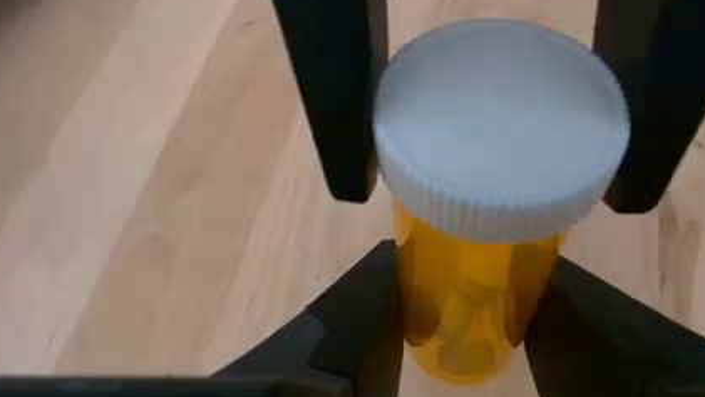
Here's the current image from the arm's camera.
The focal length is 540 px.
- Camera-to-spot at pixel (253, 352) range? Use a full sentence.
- The spot at pixel (253, 352) lies at roughly 0.067 metres from the camera.
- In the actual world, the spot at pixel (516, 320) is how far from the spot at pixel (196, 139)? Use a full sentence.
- The spot at pixel (196, 139) lies at a distance from the spot at pixel (516, 320) of about 0.167 metres.
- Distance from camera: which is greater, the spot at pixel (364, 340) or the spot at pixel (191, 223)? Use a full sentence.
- Between the spot at pixel (364, 340) and the spot at pixel (191, 223), the object deeper in the scene is the spot at pixel (191, 223).
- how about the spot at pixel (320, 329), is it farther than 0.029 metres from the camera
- yep
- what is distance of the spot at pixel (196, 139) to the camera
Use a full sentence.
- Relative to the camera, the spot at pixel (196, 139) sits at a depth of 0.220 metres.
